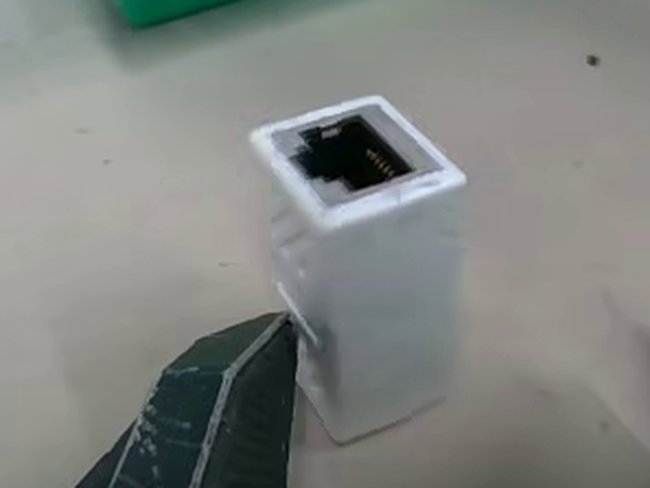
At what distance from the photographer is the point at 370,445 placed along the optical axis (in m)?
0.106

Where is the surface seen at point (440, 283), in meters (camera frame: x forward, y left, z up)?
(0.097, -0.013, -0.004)

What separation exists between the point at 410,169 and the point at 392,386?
27mm

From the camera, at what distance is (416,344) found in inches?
3.98

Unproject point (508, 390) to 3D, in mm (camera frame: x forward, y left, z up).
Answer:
(109, -24, -19)

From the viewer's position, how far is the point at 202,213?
140 mm

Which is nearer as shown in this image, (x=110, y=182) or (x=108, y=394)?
(x=108, y=394)

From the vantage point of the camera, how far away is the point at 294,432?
109mm

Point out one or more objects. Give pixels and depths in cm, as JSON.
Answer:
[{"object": "upright coupler", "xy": [362, 261], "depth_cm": 9.0}]

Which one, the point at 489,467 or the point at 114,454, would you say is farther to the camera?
the point at 489,467

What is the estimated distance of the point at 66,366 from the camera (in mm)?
119

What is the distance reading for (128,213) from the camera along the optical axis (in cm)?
14.2

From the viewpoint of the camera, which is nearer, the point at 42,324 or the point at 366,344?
the point at 366,344

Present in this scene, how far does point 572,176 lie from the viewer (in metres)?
0.135

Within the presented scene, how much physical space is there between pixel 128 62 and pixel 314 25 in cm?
3.9

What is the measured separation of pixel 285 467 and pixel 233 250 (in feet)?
0.137

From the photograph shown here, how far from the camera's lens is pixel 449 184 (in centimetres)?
9.0

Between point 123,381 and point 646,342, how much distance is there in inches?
2.72
